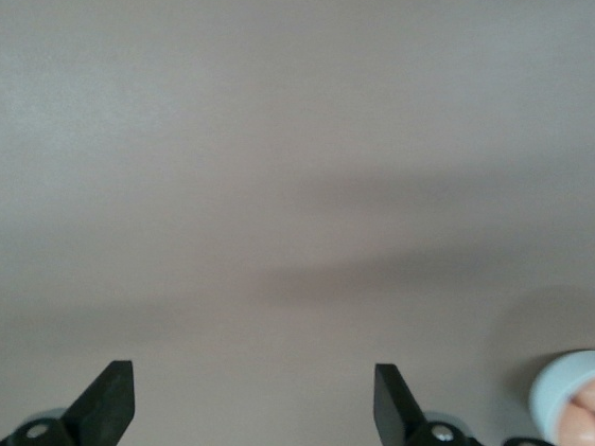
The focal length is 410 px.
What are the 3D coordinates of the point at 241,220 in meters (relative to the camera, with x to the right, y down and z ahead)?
(-0.047, -0.002, 0.344)

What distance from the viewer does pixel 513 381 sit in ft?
1.297

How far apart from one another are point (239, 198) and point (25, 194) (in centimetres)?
17.5

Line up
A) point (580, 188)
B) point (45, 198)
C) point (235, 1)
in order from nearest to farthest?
point (235, 1), point (45, 198), point (580, 188)

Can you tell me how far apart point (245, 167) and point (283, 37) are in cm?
10.5

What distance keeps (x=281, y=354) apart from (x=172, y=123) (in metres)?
0.222

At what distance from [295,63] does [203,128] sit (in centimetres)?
8.9

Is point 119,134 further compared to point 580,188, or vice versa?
point 580,188

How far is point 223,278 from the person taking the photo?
1.160ft

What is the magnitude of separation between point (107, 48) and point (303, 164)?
0.176 meters

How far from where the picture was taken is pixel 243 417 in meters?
0.384

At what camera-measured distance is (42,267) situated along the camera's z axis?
0.341m

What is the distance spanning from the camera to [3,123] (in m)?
0.315

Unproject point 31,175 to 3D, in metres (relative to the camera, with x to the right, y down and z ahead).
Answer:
(-0.216, -0.039, 0.324)

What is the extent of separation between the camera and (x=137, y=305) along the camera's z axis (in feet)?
1.161

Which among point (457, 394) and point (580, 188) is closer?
point (580, 188)

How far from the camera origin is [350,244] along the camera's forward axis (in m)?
0.355

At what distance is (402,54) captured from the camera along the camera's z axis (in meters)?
0.324

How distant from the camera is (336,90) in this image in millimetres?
327

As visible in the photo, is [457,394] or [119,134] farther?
[457,394]

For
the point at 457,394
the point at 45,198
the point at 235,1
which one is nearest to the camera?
the point at 235,1

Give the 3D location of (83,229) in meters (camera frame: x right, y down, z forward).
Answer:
(-0.179, 0.005, 0.337)

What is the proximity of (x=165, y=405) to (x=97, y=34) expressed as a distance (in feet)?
1.060
